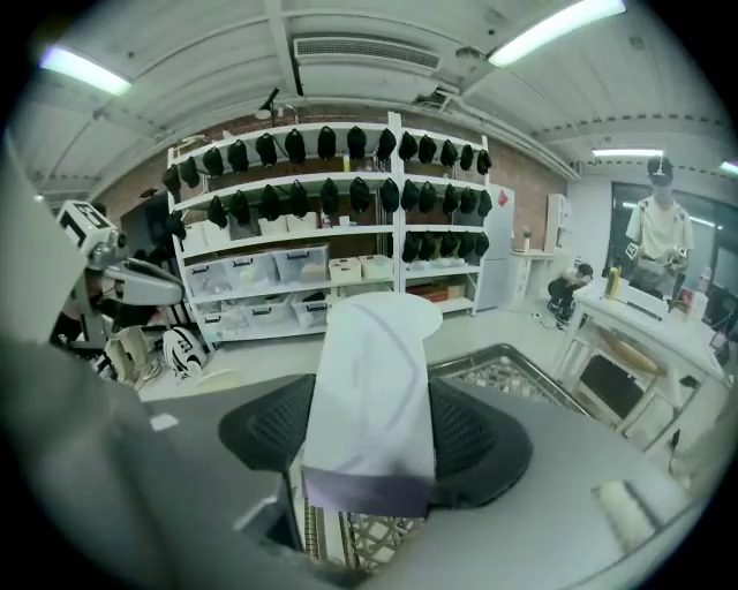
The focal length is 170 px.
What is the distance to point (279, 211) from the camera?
3.804ft

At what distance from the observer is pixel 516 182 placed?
81.67 inches

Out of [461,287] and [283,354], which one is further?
[461,287]

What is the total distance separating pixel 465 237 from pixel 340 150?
1500 mm

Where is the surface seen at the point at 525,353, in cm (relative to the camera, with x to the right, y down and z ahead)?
(138.3, 54.6, 123.8)

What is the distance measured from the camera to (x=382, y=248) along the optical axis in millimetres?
1993

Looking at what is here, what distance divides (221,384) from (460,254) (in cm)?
193.1

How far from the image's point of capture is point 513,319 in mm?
1759

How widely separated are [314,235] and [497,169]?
2805 millimetres

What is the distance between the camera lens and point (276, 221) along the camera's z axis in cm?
127.0

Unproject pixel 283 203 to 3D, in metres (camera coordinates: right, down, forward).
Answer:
(-0.952, -0.951, 1.593)

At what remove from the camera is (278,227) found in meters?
1.29

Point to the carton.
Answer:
(373, 357)

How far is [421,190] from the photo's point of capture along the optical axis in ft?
4.23

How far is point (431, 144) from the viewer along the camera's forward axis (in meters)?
1.11

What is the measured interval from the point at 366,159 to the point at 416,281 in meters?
1.52

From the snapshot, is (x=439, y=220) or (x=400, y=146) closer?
(x=400, y=146)

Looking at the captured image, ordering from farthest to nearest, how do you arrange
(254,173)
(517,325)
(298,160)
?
(517,325)
(254,173)
(298,160)
